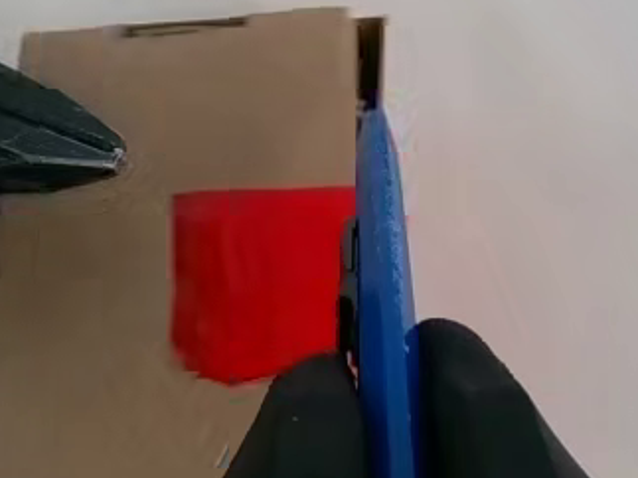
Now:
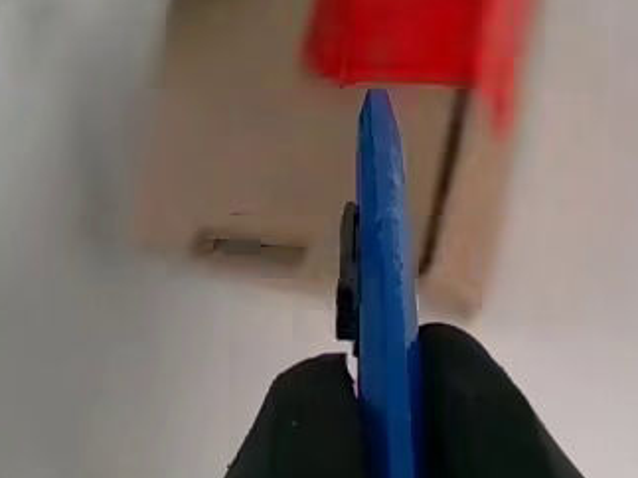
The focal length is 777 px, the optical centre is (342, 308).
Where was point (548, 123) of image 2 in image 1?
hidden
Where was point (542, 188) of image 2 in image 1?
hidden
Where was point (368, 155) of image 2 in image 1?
on the gripper
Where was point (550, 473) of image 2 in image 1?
on the gripper
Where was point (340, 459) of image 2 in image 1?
on the gripper
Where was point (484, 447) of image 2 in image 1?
on the gripper
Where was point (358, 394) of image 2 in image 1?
on the gripper
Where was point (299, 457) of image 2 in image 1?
on the gripper
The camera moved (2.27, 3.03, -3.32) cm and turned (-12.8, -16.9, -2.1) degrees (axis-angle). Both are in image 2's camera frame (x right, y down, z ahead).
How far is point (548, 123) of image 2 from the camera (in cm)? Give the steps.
In image 1: hidden, so can't triangulate
Depth by eye ~ 25.5 cm
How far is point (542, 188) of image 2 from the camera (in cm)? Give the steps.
In image 1: hidden, so can't triangulate
Depth by eye ~ 25.3 cm
